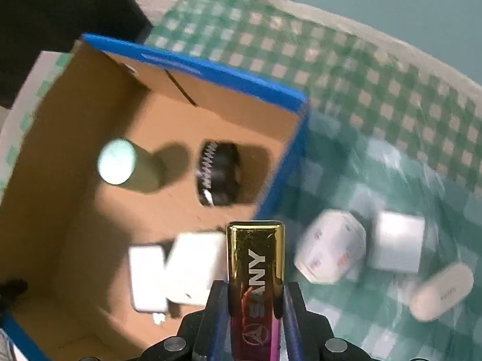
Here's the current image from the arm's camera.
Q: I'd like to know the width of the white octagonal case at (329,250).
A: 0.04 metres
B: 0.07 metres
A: B
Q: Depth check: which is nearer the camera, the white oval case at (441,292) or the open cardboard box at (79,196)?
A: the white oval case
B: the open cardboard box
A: A
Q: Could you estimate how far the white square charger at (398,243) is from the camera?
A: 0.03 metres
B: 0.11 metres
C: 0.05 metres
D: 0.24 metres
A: D
